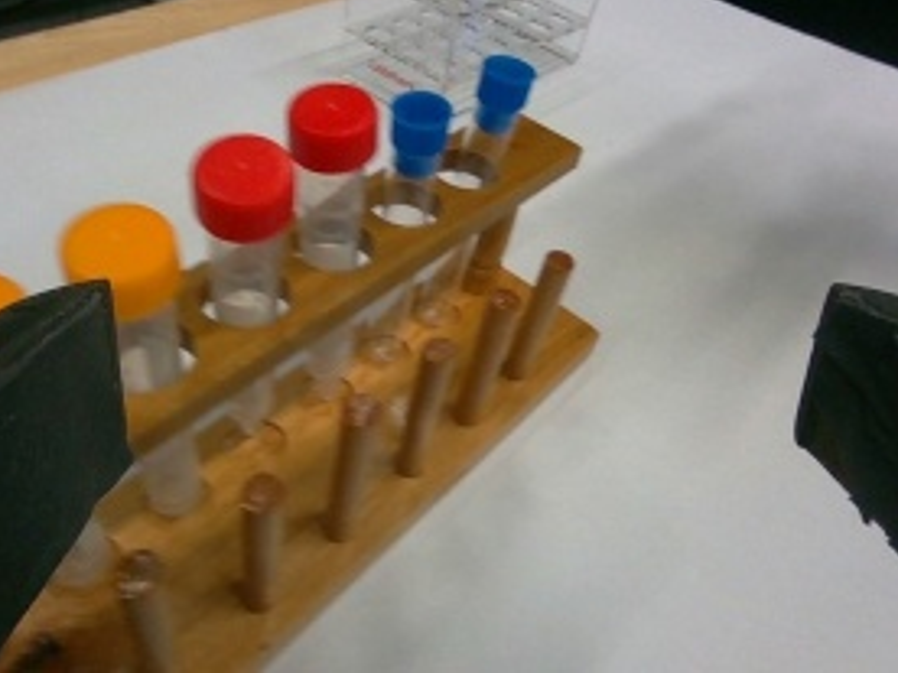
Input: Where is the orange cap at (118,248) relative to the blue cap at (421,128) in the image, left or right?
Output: left
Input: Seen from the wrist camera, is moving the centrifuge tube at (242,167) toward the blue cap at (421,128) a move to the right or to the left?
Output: right
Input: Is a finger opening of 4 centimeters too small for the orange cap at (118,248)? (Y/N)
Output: N.
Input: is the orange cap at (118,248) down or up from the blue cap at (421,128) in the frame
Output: down
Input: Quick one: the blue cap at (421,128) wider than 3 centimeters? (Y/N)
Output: N.
